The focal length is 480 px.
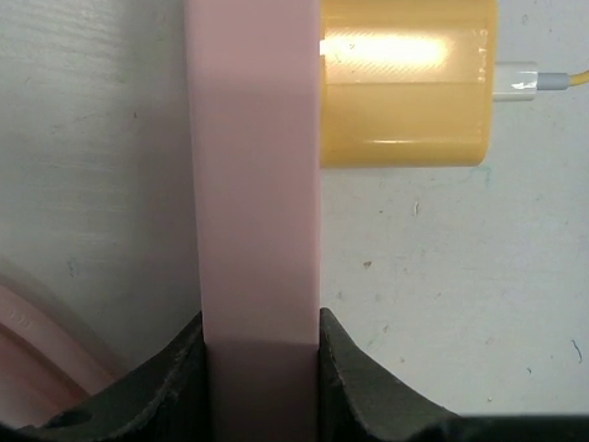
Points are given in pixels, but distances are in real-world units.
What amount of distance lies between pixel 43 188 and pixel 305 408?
84 mm

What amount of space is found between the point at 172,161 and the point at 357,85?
55 millimetres

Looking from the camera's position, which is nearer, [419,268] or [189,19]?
[189,19]

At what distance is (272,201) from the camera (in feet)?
0.336

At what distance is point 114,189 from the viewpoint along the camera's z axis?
129 millimetres

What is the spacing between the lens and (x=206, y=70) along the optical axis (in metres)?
0.096

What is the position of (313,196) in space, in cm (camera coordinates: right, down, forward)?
(0.4, -0.5, 10.3)

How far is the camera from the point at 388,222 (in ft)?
0.593

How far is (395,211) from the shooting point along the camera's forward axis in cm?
18.1

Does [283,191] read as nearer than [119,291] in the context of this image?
Yes

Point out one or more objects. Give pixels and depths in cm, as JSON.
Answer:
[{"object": "pink socket strip", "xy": [257, 121], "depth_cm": 9.8}, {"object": "yellow plug", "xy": [405, 78], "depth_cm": 11.8}]

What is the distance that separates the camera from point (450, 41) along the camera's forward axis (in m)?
0.117

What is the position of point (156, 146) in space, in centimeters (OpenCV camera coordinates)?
(-3.8, -2.0, 13.2)

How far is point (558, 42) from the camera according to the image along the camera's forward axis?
8.09 inches

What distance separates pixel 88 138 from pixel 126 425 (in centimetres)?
8.0

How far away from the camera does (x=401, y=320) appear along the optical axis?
0.196m

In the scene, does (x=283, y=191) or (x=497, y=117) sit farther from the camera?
(x=497, y=117)

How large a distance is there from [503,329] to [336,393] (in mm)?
175
